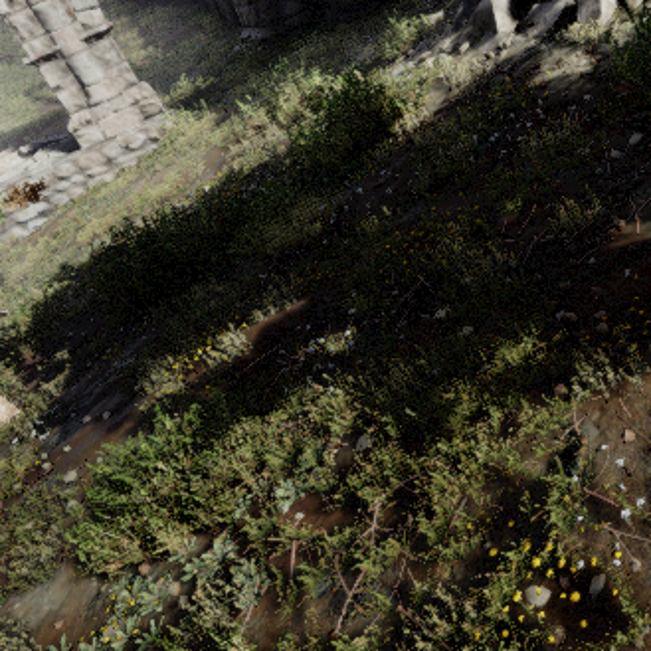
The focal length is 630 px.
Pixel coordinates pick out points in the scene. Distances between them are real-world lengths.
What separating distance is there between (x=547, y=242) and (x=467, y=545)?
2.23 meters

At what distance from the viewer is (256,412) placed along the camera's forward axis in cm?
471

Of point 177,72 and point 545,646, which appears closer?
point 545,646

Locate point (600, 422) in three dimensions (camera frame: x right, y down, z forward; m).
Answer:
(1.30, 0.46, 2.79)

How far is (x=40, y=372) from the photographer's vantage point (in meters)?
9.54

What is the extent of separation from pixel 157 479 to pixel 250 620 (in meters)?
1.34

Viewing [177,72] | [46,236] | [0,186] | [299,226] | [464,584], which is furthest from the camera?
[177,72]

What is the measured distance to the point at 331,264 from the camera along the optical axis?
19.0 ft

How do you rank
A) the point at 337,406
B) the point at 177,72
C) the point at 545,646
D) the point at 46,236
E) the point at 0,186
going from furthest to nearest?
the point at 177,72 → the point at 0,186 → the point at 46,236 → the point at 337,406 → the point at 545,646

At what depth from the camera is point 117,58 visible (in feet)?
57.7

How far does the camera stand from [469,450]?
3.19 meters

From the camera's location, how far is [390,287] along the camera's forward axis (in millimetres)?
4992

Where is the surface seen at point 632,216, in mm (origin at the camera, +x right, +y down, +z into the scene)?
(2024, -715, 3864)

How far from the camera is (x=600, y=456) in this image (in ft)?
8.77

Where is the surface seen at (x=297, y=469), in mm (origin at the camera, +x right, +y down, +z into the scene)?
(-133, 886, 3979)

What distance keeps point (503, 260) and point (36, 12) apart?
16.2 metres

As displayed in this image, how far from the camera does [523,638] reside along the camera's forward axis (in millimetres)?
2389

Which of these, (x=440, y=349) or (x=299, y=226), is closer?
(x=440, y=349)

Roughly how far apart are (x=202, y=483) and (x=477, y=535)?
1988 millimetres

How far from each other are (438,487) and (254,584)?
117 centimetres

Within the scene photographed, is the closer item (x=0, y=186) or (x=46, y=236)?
(x=46, y=236)

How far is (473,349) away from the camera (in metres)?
3.58

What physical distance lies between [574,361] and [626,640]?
58.1 inches
